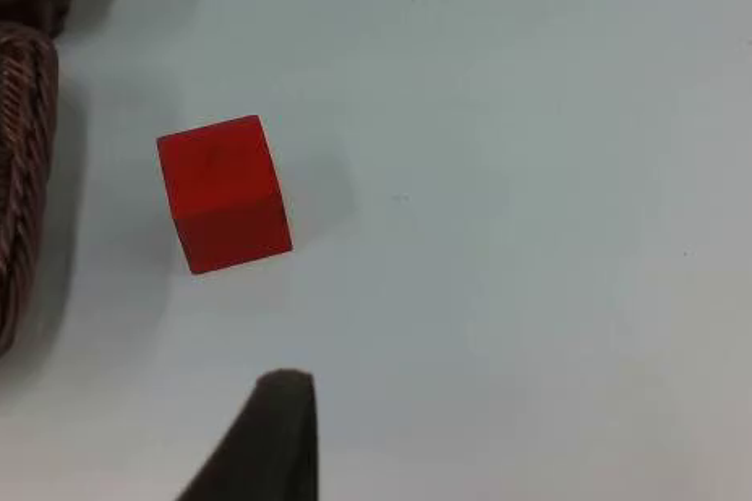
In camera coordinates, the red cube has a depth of 445 millimeters.
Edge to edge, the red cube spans 47 millimeters.
